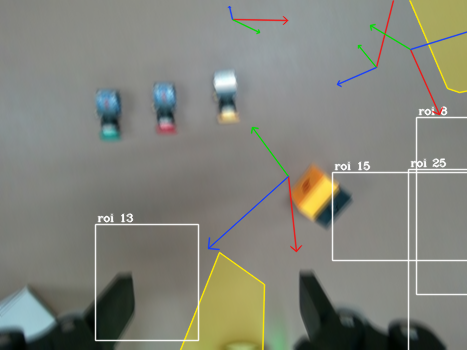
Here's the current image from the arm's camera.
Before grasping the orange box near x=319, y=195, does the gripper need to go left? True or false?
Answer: false
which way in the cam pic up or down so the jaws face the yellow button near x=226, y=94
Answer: up
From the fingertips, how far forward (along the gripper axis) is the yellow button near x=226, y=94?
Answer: 12.9 inches
